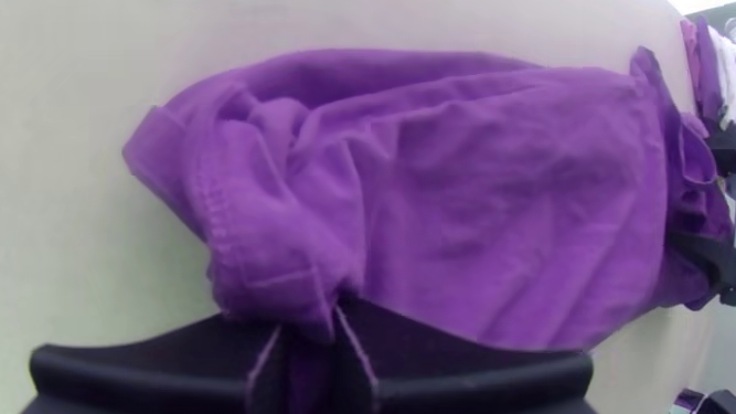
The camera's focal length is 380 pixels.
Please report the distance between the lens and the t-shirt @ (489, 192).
approx. 16.2 cm
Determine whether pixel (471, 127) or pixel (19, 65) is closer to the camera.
pixel (19, 65)
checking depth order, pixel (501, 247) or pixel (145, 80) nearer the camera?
pixel (145, 80)
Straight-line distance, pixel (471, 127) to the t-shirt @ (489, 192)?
approx. 2.9 cm
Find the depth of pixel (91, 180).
approx. 10.7 cm
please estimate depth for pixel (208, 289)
approx. 12.7 cm
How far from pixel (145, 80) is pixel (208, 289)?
approx. 8.1 cm
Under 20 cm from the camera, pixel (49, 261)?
yes
